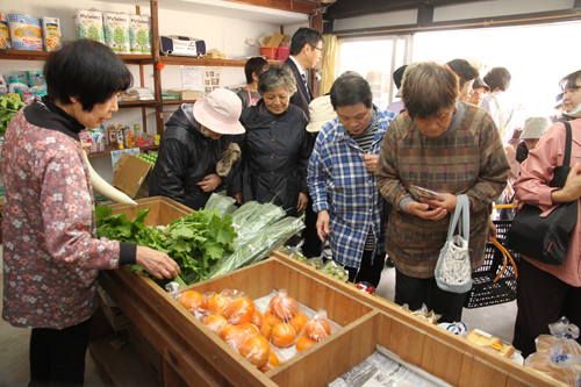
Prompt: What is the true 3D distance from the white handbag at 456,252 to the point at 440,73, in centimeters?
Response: 58.2

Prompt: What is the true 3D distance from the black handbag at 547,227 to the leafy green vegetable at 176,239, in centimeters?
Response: 131.5

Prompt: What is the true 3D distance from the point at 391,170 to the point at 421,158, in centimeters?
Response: 14.3

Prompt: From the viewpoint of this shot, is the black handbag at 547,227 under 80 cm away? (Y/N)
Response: N

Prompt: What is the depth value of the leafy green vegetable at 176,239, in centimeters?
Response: 163.3

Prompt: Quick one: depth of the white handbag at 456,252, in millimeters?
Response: 1582

